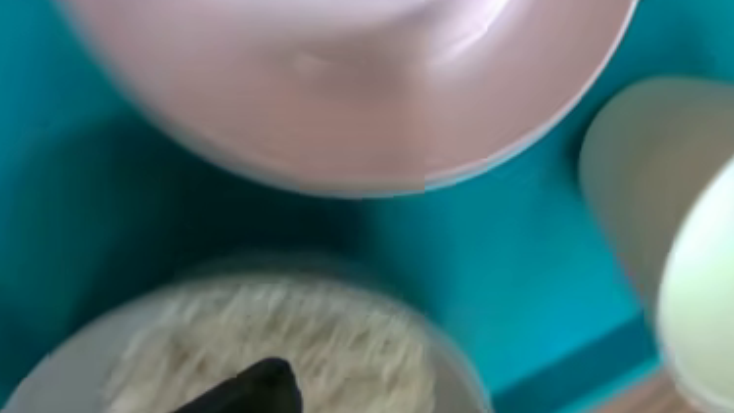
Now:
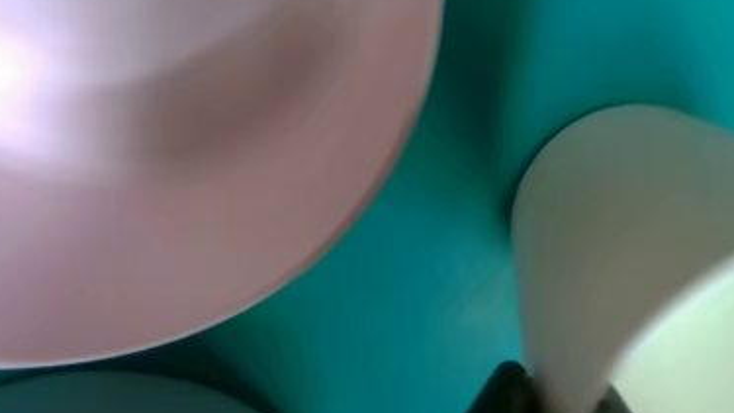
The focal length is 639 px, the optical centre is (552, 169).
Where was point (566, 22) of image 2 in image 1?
[666, 11]
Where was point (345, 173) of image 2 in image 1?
[561, 79]
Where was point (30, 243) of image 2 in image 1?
[323, 117]
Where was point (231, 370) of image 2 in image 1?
[384, 261]
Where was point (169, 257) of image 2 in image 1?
[421, 134]
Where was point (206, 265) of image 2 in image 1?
[453, 138]
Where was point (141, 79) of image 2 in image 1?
[383, 17]
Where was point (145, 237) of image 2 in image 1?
[397, 122]
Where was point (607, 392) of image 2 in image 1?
on the gripper
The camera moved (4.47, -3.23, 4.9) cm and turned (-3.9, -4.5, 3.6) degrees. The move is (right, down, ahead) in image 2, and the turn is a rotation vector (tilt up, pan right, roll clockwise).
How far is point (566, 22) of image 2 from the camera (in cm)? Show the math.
Same point in image 1: (666, 11)
Lens distortion: small
Without the rotation = (666, 11) rotated by (3.9, 4.5, -3.6) degrees = (709, -48)
Parallax in x = 709 - 566 = 143 px
Pixels from centre = 709 - 552 = 157 px
Depth = (focal length * move right - pixels from centre * move ahead) / parallax = (639 * 4.47 - 157 * 4.9) / 143 = (2856.33 - 769.3) / 143 = 2087.03 / 143 = 14.6 cm
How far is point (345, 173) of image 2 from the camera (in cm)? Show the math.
Same point in image 1: (561, 79)
Lens distortion: small
Without the rotation = (561, 79) rotated by (3.9, 4.5, -3.6) degrees = (605, 32)
Parallax in x = 605 - 345 = 260 px
Pixels from centre = 605 - 552 = 53 px
Depth = (focal length * move right - pixels from centre * move ahead) / parallax = (639 * 4.47 - 53 * 4.9) / 260 = (2856.33 - 259.7) / 260 = 2596.63 / 260 = 10.0 cm
